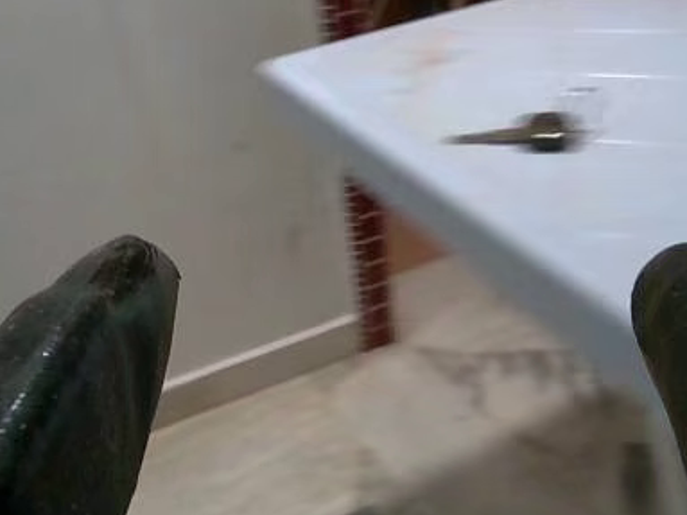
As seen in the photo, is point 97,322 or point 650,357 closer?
point 97,322

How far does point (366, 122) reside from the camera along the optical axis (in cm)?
51.9

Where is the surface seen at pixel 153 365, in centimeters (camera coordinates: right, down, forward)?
(-2.4, 1.4, 9.3)

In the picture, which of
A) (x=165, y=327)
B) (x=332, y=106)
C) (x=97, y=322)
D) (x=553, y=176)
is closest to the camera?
(x=97, y=322)

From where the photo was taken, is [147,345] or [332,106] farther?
[332,106]

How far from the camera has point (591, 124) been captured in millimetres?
474

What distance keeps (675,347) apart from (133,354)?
6.6 cm

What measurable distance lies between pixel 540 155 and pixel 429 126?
8.6 centimetres

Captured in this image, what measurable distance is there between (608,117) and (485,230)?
0.153m

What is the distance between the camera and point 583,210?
1.291 ft

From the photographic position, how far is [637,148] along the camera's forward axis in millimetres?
443

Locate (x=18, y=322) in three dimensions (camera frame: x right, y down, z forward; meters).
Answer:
(-0.033, 0.007, 0.074)

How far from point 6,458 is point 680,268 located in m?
0.081

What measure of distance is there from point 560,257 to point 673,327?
27.5 cm

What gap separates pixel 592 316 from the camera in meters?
0.334

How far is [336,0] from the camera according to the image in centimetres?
104.5

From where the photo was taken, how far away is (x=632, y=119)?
475 mm

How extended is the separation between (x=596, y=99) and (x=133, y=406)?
486 mm

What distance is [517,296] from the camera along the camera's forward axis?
383 mm

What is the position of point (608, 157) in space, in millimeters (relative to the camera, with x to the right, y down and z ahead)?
(161, -61, 438)

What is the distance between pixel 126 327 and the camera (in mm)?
81

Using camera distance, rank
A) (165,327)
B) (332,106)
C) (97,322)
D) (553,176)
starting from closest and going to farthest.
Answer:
1. (97,322)
2. (165,327)
3. (553,176)
4. (332,106)

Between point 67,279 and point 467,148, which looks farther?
point 467,148
